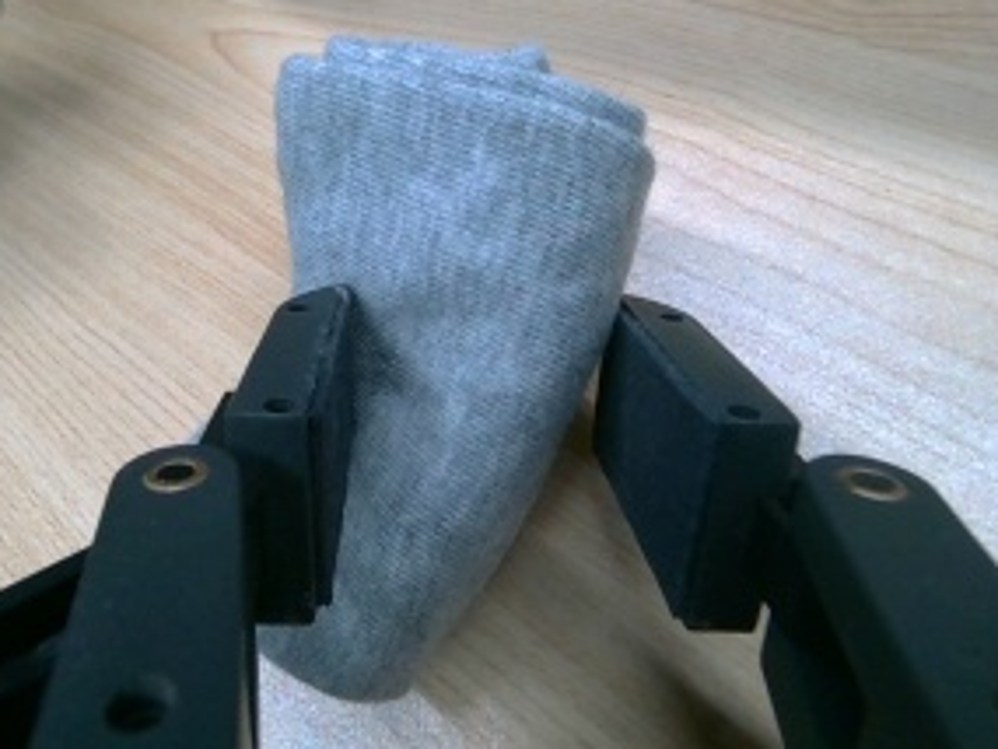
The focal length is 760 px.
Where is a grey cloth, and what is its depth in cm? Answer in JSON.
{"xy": [463, 166], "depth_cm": 8.4}
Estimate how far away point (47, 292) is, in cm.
17.4
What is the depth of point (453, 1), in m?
0.18
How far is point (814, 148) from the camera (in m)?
0.12
